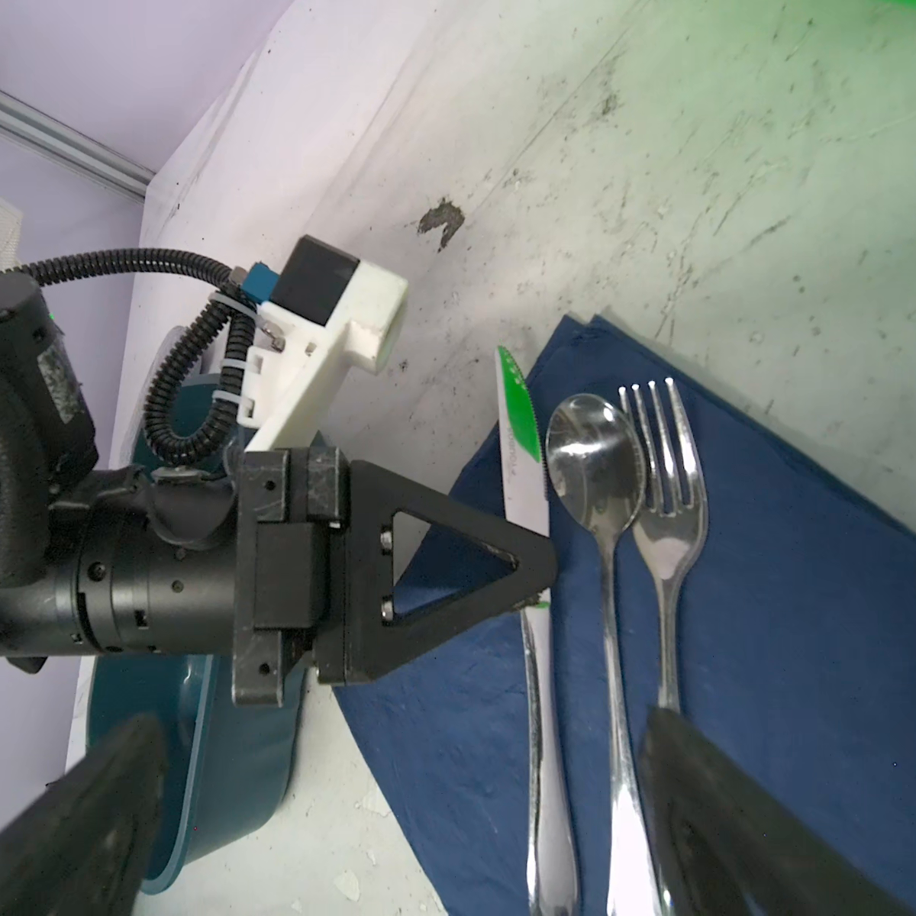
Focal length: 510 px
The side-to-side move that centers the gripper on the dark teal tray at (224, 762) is 8 cm to the left.
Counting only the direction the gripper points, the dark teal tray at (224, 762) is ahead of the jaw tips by 9 cm.
